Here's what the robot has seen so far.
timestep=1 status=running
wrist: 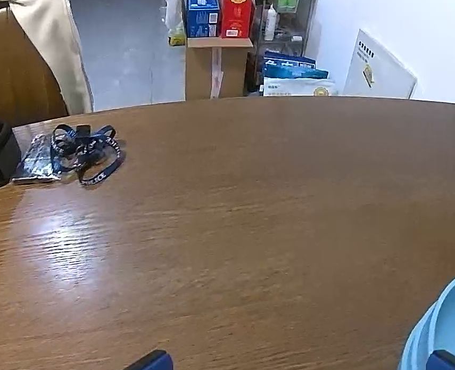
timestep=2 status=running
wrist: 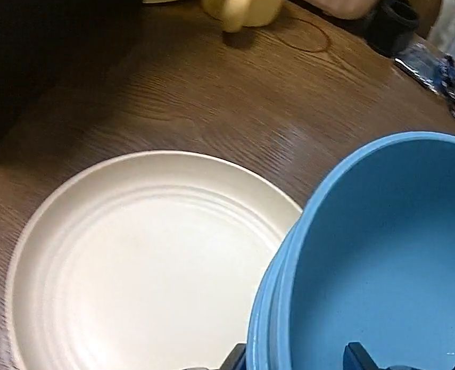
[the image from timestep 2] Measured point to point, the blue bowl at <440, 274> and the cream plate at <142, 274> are 6.9 in apart.
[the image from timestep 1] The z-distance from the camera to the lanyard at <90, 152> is 18.5 in.
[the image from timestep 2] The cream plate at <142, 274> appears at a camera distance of 9.7 in.
